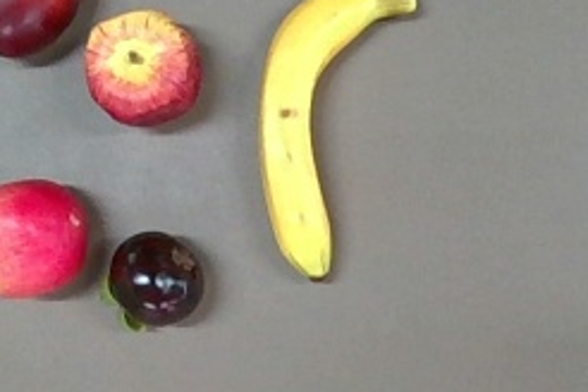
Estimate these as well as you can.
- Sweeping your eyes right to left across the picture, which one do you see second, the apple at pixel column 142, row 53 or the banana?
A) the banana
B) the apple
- B)
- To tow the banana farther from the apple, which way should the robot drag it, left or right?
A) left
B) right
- B)
